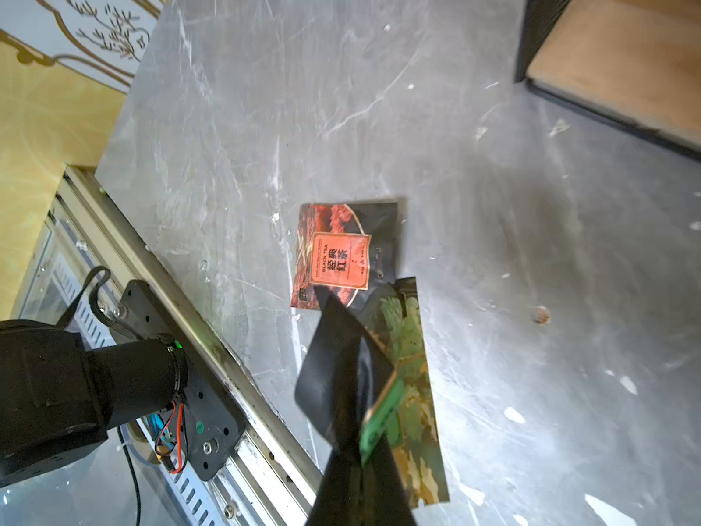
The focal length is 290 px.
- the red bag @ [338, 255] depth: 0.23 m
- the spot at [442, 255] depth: 0.20 m
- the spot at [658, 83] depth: 0.15 m
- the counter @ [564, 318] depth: 0.17 m
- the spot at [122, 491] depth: 0.32 m
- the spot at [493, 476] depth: 0.18 m
